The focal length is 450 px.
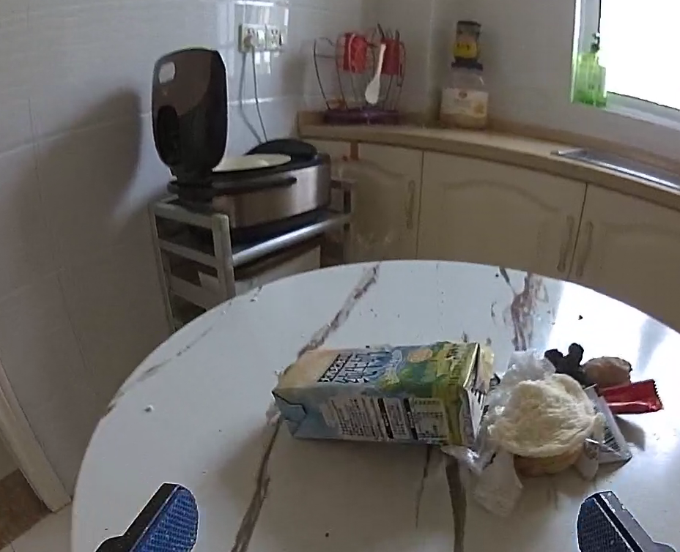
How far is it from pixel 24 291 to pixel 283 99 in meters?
0.875

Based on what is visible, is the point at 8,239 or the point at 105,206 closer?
the point at 8,239

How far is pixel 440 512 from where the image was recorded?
0.178m

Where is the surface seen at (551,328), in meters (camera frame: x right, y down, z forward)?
(0.158, 0.035, 0.326)

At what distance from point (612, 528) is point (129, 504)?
0.198m

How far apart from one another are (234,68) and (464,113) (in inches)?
27.42

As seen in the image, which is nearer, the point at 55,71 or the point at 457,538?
the point at 457,538

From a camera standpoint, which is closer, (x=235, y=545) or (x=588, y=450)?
(x=235, y=545)

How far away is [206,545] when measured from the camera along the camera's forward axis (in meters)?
0.165

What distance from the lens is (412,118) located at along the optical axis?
1416 mm

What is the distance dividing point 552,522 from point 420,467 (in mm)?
67

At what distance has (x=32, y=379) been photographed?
3.006ft

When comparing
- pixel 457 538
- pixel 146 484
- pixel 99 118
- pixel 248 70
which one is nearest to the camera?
pixel 457 538

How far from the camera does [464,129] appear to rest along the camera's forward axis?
4.155 feet

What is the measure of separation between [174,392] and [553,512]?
21.9cm

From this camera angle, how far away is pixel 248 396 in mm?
259

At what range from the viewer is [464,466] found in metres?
0.202

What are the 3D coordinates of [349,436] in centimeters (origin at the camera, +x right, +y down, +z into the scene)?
(0.4, 7.5, 21.2)

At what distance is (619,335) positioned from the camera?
1.034 ft

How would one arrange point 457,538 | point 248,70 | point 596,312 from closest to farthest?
point 457,538 → point 596,312 → point 248,70

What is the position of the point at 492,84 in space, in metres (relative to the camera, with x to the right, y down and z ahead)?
(0.476, -0.650, 1.401)

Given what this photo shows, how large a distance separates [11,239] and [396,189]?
91.3cm

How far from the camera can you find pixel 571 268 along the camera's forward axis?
938mm
